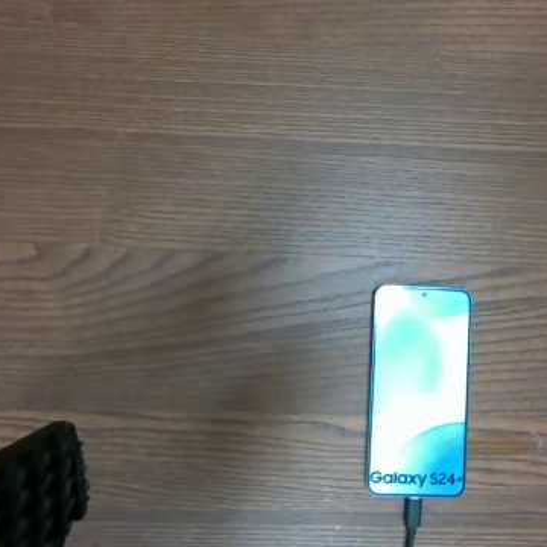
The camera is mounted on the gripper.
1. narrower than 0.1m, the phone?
yes
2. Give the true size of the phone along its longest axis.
It measures roughly 0.156m.
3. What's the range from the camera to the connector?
The connector sits about 0.373m away.
